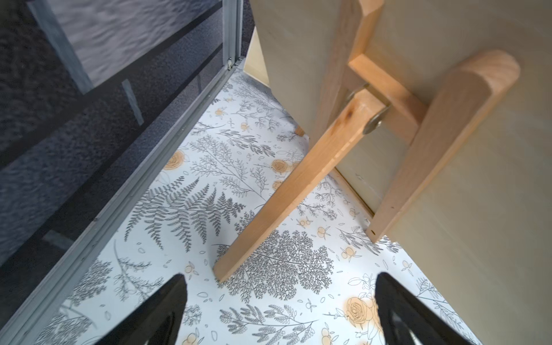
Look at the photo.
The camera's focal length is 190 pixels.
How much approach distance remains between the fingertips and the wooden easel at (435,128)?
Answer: about 36 mm
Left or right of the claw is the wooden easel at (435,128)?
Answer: right
